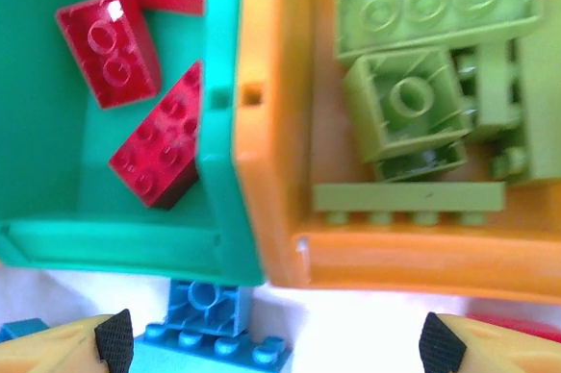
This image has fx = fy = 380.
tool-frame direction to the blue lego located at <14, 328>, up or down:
down
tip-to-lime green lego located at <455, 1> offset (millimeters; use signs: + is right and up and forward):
[+61, +75, +72]
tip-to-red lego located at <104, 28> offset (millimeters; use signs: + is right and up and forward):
[-78, +65, +120]
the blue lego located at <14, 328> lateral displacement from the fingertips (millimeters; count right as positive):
-121
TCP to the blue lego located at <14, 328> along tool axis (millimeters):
62
